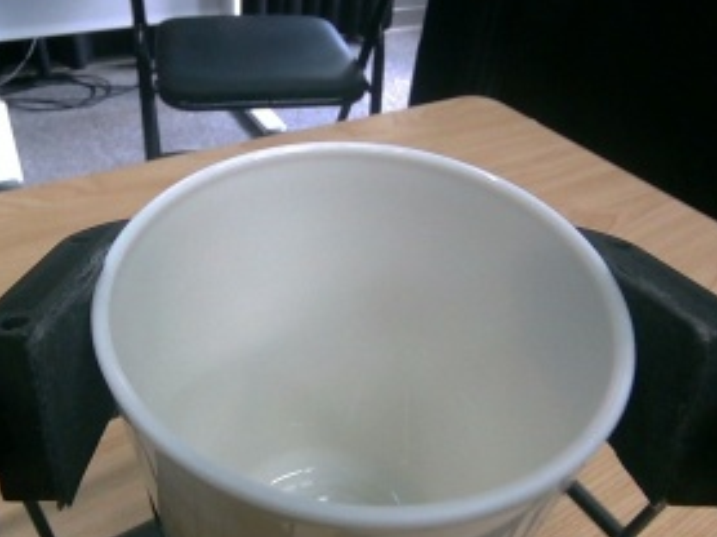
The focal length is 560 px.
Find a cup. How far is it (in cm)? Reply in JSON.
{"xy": [362, 324], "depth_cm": 11.7}
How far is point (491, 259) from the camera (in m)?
0.093
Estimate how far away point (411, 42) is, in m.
2.316
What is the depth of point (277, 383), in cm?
12.6
